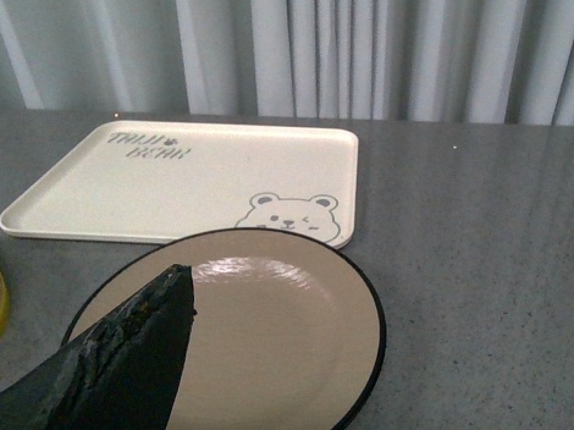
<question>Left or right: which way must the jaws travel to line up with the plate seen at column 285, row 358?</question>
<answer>Left.</answer>
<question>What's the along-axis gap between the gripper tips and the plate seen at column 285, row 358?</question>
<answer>164 mm.</answer>
